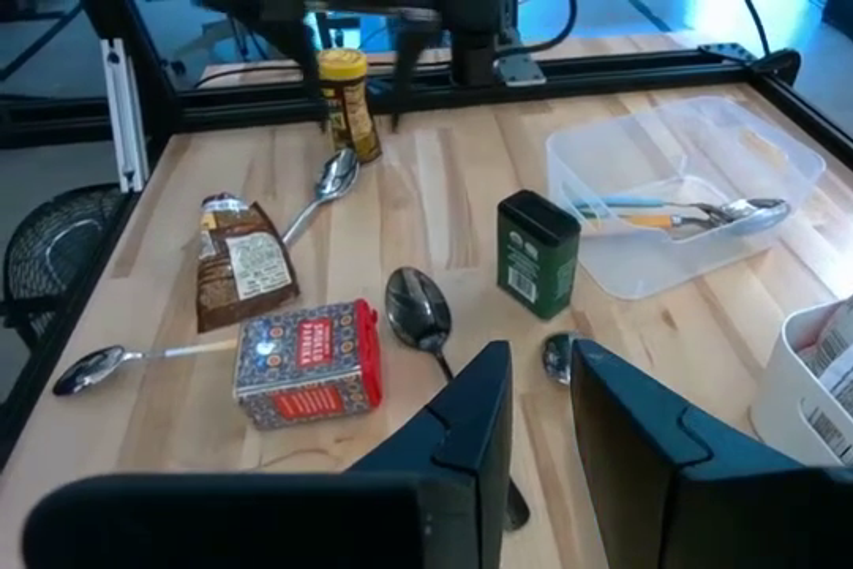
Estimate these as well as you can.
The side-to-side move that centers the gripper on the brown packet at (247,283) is eight inches to the left.
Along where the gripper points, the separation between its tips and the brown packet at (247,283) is eleven inches.
